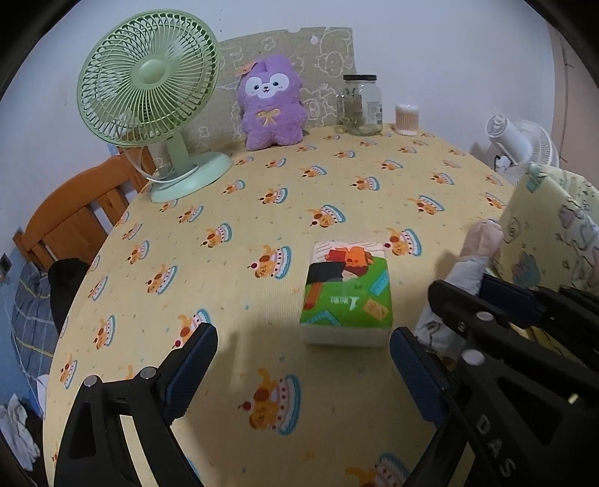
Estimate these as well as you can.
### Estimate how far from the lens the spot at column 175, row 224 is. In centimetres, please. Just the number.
27.3

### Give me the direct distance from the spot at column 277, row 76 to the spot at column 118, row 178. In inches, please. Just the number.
19.2

